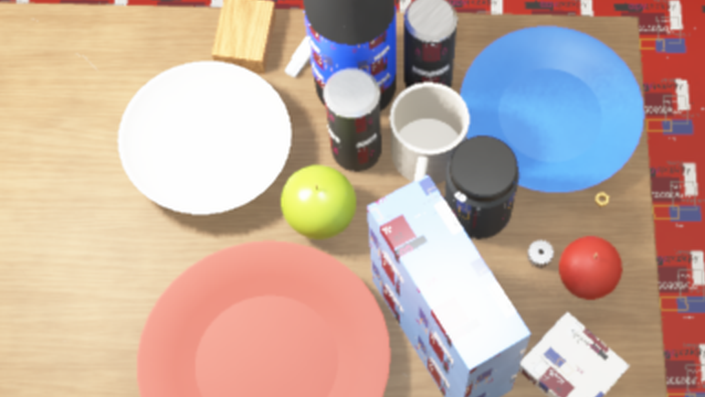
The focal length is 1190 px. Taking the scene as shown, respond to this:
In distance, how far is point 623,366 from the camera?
1.157 metres

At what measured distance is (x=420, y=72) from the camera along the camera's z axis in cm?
125.0

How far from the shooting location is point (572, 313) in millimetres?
1207

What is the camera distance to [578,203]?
125.5 cm

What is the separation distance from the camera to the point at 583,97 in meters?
1.300

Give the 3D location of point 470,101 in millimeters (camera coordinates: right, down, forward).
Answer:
(127, -105, 1287)

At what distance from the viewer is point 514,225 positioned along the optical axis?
49.13 inches

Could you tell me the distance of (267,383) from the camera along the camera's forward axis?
118.9 centimetres

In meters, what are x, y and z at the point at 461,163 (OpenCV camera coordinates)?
(0.105, -0.034, 1.156)

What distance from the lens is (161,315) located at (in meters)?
1.203

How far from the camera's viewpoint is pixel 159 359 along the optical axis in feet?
3.906

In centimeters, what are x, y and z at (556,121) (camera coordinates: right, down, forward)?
(22.1, -8.4, 128.9)
